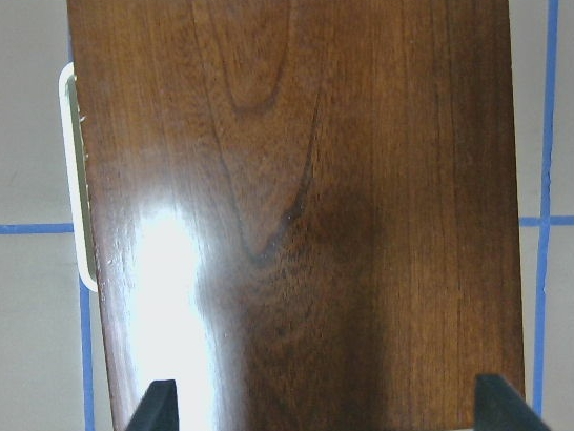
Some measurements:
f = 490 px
Query: depth from camera for point (109, 281)
Answer in cm. Answer in JSON.
Result: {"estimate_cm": 29.9}
Query: Compute the depth of point (367, 411) in camera coordinates. Answer in cm. Answer in JSON.
Result: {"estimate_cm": 31.2}
Query: I'm trying to tell which is farther from the camera, point (26, 217) or point (385, 86). Answer in JSON.
Result: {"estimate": "point (26, 217)"}
Query: Report the point-to-point distance between point (401, 331) and point (126, 329). Answer in cm. Answer in JSON.
Result: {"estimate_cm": 17.1}
Query: How far away from the viewer does point (126, 329) sit? Answer in cm. Answer in JSON.
Result: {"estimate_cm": 30.2}
Query: Tell me the distance from the viewpoint to point (401, 331). Answer in cm. Answer in JSON.
Result: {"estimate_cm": 30.9}
